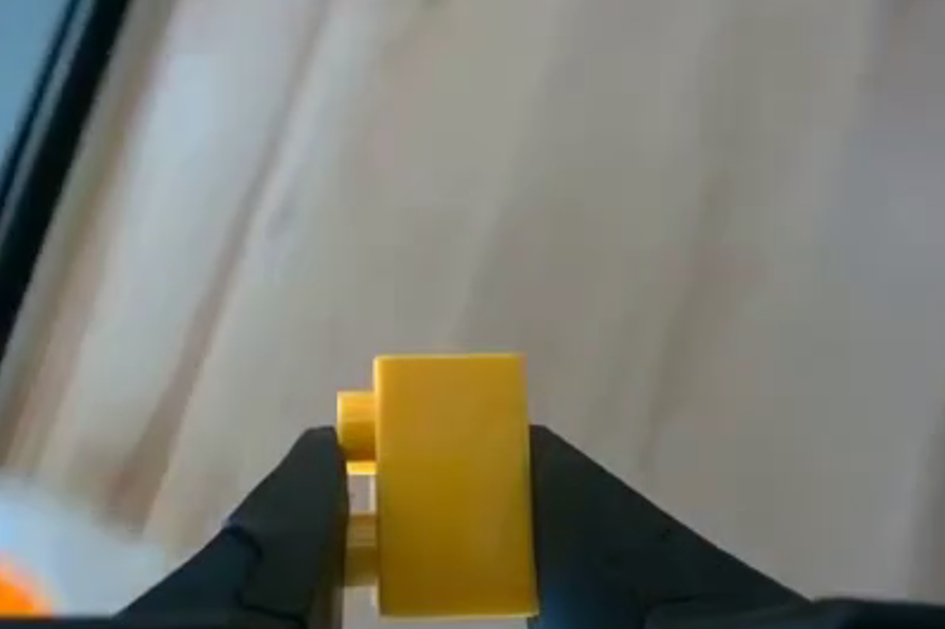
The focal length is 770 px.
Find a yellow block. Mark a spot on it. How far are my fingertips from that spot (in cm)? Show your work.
Where the fingertips would meet: pixel (433, 471), depth ≈ 11.0 cm
Yellow block: pixel (442, 433), depth ≈ 9.5 cm
Ahead = object depth - fingertip depth = 9.5 - 11.0 = -1.5 cm
Right of the fingertips ≈ 0.0 cm
Down from the fingertips ≈ -0.7 cm
Total distance = sqrt(ahead^2 + right^2 + down^2) = sqrt((-1.5)^2 + 0.0^2 + (-0.7)^2) = 1.7 cm
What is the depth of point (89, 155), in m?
0.33
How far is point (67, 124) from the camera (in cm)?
32.7
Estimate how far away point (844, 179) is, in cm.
21.7
